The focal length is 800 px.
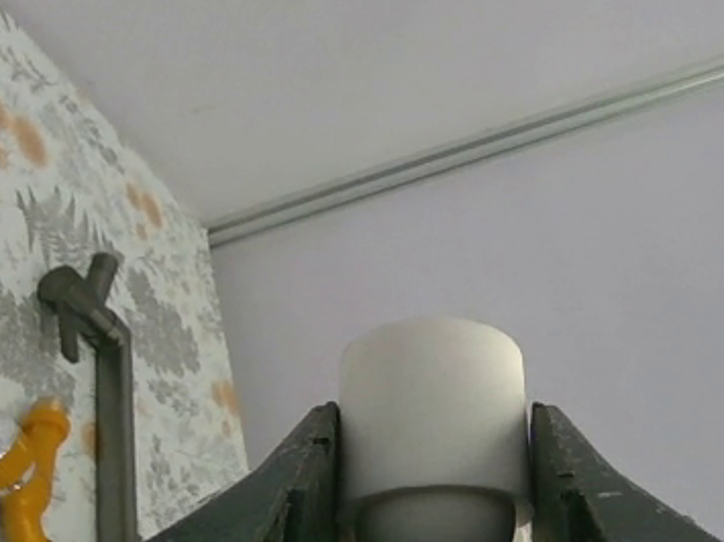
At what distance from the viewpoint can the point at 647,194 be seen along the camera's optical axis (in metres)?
0.95

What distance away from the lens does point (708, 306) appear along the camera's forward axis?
2.891ft

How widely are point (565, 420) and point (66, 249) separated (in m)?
0.58

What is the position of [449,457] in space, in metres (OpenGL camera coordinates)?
(0.014, -0.029, -0.123)

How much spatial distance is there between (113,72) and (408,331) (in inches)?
28.40

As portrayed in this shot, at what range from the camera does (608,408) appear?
861 mm

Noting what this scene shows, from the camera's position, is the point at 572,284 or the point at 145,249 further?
the point at 572,284

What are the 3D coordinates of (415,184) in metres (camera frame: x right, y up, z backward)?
(0.069, 0.110, -1.034)

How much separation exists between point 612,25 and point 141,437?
2.145ft

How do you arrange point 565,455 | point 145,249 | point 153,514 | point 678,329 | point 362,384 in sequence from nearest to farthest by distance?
point 565,455 → point 362,384 → point 153,514 → point 145,249 → point 678,329

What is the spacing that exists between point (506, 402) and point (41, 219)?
56.5cm

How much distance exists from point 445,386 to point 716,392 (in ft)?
2.66

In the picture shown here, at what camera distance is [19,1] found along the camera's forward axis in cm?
69.7

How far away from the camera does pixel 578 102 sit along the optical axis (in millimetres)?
998

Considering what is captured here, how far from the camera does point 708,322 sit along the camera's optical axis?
2.866 feet

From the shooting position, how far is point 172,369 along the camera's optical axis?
767mm

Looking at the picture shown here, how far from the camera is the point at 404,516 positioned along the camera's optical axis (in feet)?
0.41

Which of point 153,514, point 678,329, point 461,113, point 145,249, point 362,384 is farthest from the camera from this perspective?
point 461,113

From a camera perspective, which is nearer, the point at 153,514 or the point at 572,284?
the point at 153,514

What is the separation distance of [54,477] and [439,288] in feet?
1.78

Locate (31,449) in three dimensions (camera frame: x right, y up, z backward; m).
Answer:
(-0.178, -0.097, -0.447)

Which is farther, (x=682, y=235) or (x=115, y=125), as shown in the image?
(x=682, y=235)

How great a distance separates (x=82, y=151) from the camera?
0.74 metres
